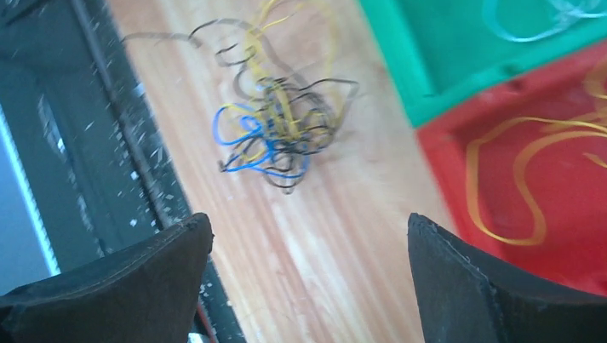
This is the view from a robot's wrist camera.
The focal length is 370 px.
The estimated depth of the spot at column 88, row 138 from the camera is 364 mm.
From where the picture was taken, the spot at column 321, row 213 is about 298 mm away.
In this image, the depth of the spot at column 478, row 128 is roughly 229 mm.
